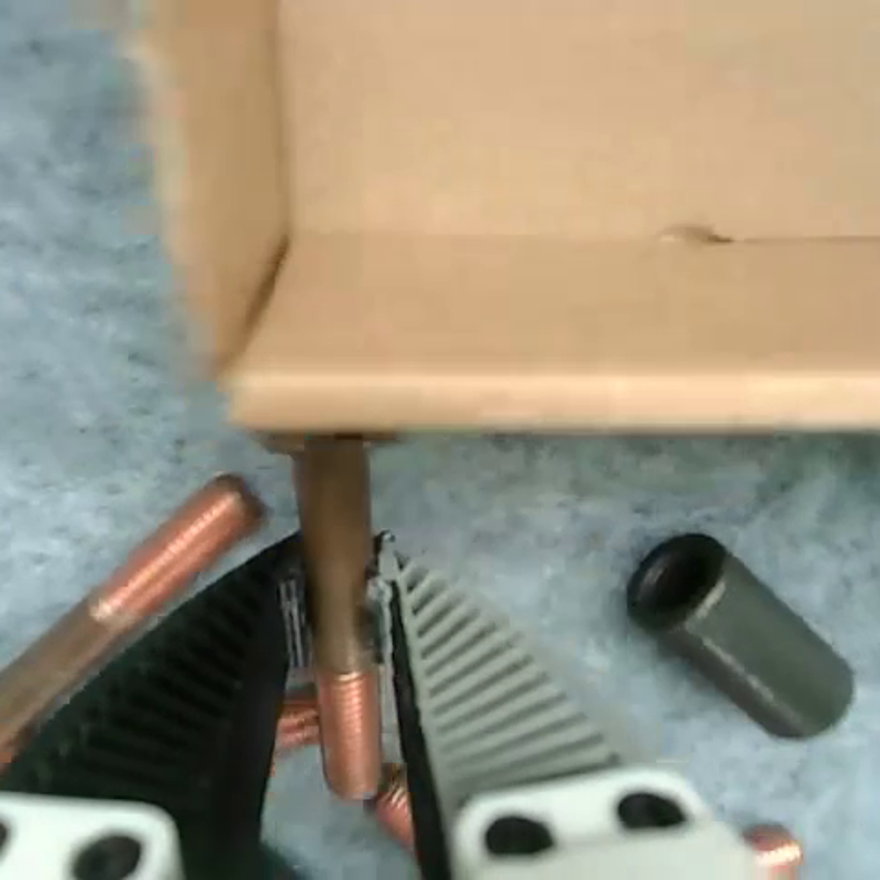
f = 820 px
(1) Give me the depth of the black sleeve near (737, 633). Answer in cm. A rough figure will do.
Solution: 12 centimeters
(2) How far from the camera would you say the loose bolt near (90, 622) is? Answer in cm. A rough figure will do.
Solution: 13 centimeters
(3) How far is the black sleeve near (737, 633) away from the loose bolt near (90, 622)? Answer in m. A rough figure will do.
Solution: 0.10 meters
